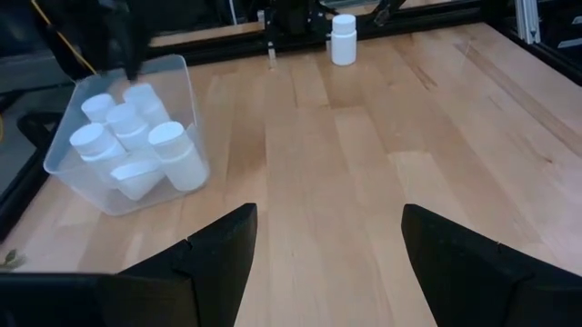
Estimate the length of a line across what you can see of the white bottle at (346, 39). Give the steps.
True size ≈ 3.8 cm
Edge pixels: (331, 39), (356, 39)
Size in pixels = 356 − 331 = 25 px
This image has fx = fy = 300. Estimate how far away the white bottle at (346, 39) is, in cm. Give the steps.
Distance = focal length × true size ÷ size in pixels = 300 × 3.8 ÷ 25 = 45.6 cm
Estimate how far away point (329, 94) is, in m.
0.437
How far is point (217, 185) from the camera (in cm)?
33.5
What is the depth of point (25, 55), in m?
2.800
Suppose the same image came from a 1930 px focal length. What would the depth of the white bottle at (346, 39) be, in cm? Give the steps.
Distance = focal length × true size ÷ size in pixels = 1930 × 3.8 ÷ 25 = 293.4 cm
